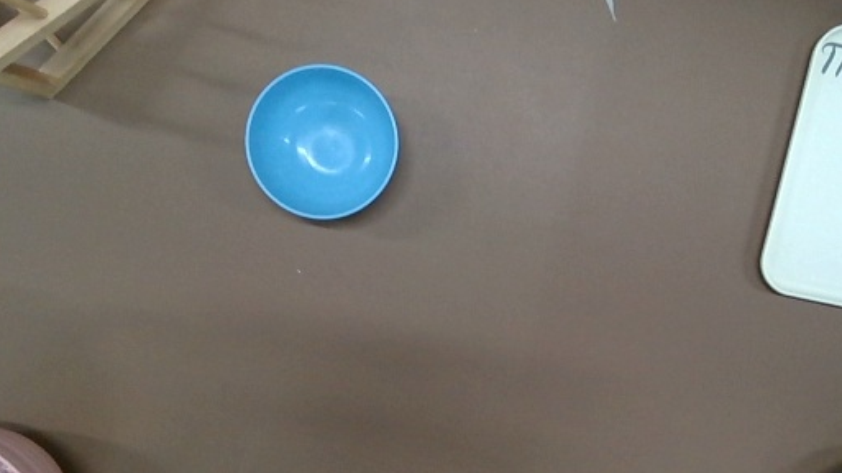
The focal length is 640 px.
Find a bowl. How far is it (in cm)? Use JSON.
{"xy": [320, 123], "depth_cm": 58.8}
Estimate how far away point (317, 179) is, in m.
0.60
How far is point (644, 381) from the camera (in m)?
0.64
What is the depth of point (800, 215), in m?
0.62
